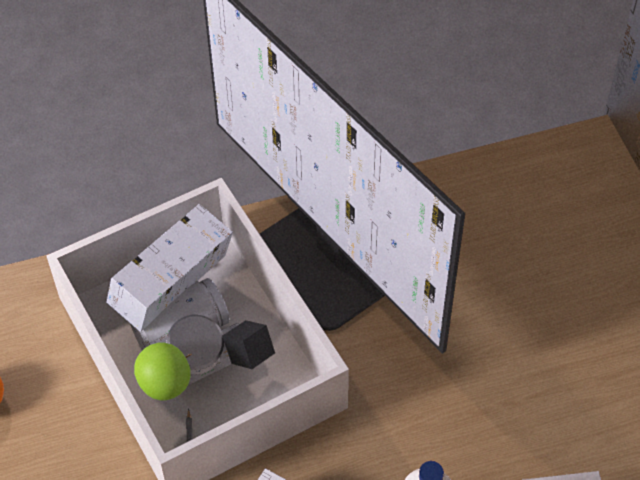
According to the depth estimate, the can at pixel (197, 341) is 1.99 m from the camera.
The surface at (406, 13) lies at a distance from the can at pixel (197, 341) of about 1.90 m.
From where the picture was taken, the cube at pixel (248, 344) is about 1.97 m away.
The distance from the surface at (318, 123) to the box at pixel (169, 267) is 0.32 m.
